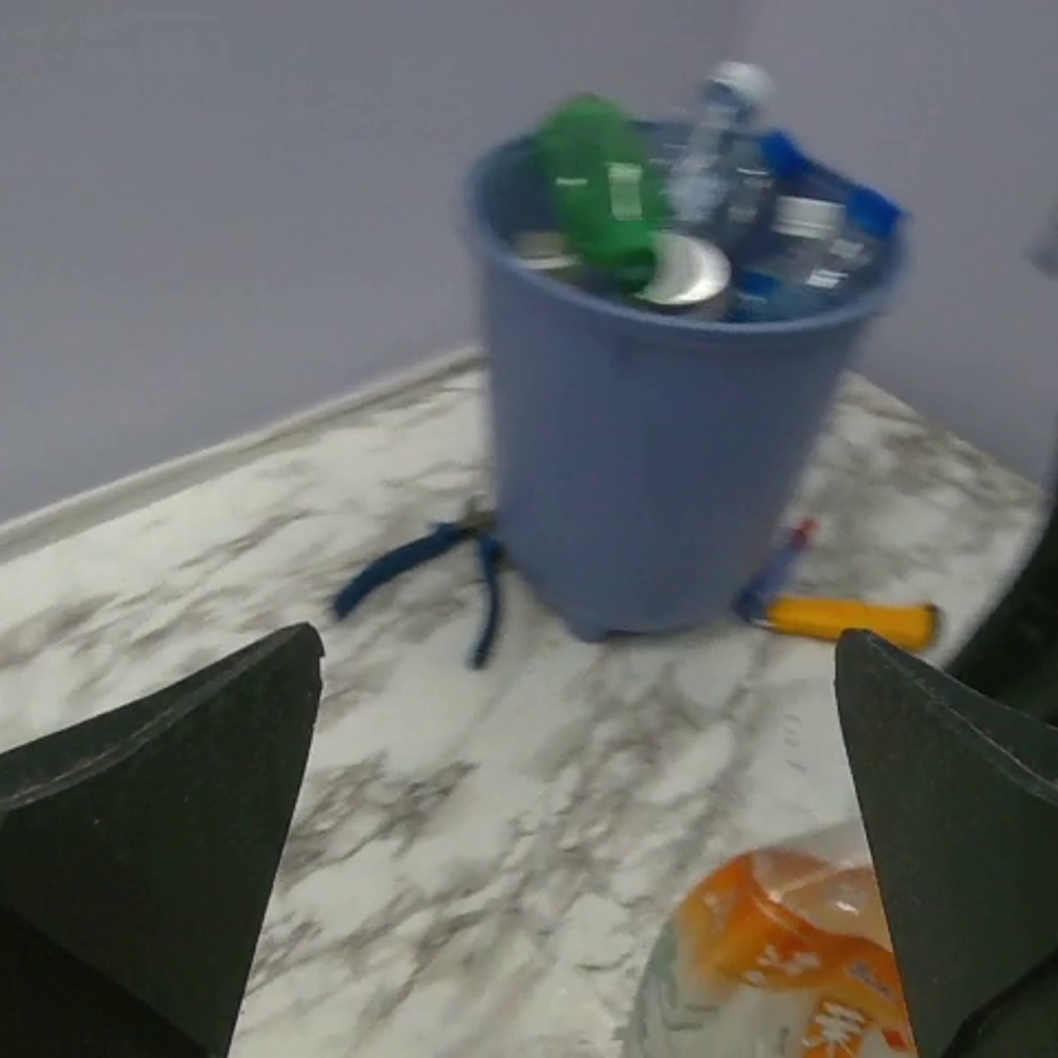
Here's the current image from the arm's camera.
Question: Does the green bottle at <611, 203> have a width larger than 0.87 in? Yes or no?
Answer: yes

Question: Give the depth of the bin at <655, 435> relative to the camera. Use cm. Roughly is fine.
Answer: ~44 cm

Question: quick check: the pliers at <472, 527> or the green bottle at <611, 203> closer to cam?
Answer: the green bottle

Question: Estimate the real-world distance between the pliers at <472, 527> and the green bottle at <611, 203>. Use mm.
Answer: ~292 mm

